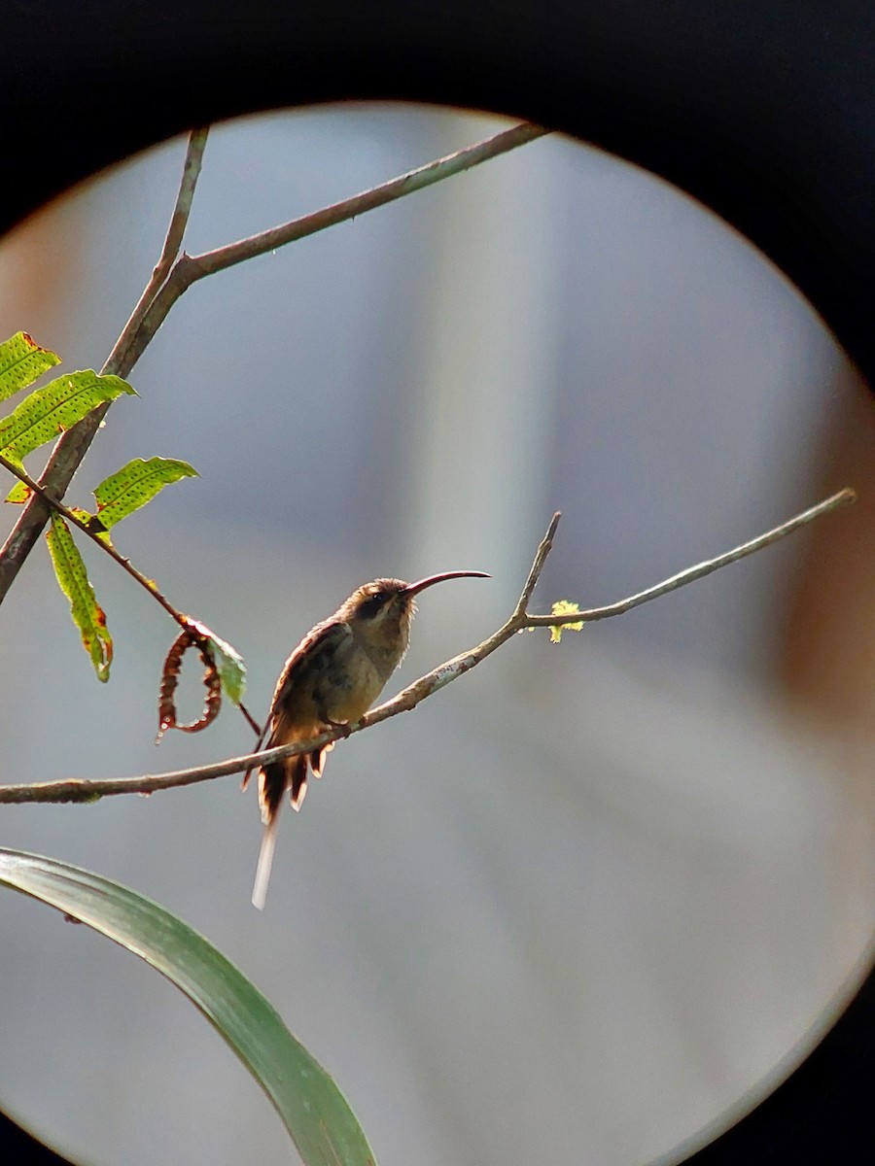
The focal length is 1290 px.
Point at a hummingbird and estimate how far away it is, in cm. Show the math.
Position in the image: (332, 690)
Opposite edges: (252, 900), (397, 581)
Size in the image = √((397 - 252)² + (900 - 581)²) = 350 px
True size ≈ 11.5 cm
Depth = focal length · true size / size in the image = 1290 · 11.5 / 350 = 42.4 cm
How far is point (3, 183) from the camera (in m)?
0.308
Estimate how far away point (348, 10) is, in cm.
28.4
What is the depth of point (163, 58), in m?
0.287
